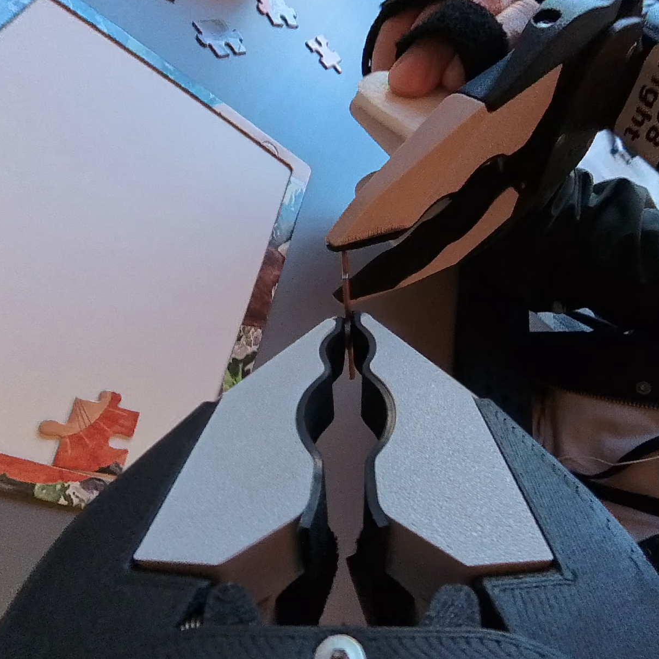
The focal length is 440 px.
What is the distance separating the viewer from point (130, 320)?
0.841 ft

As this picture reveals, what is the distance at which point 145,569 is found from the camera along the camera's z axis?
64mm

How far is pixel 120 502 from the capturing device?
0.243 ft

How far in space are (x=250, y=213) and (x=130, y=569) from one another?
0.982ft

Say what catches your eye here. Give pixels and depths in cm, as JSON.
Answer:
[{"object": "puzzle tray", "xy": [85, 186], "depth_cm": 27.2}]

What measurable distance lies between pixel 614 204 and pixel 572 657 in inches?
17.70

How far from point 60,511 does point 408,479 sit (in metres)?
0.199

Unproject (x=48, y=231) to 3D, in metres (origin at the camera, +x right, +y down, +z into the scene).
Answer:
(-0.151, -0.051, 0.251)

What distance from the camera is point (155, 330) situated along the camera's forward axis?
26.2 centimetres

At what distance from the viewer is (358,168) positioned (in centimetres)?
43.4

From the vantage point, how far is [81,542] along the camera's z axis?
68mm

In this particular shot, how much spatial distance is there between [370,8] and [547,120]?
19.39 inches

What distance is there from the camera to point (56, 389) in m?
0.223

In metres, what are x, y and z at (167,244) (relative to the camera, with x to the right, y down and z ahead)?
(-0.101, -0.052, 0.288)

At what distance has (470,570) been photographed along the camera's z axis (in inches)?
2.36
